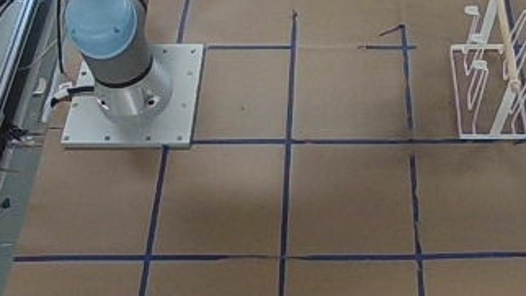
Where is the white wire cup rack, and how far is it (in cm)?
(490, 84), 124.7 cm
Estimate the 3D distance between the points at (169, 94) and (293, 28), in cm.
31.3
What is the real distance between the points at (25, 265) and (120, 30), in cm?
44.4
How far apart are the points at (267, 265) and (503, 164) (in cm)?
48.5
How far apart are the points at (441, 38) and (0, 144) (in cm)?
157.8
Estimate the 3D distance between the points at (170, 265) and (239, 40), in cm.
52.1
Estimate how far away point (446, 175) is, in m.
1.145
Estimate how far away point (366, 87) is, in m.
1.244
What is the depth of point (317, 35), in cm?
131.3
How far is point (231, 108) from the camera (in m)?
1.224
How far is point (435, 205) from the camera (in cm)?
111.1
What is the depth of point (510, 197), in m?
1.115
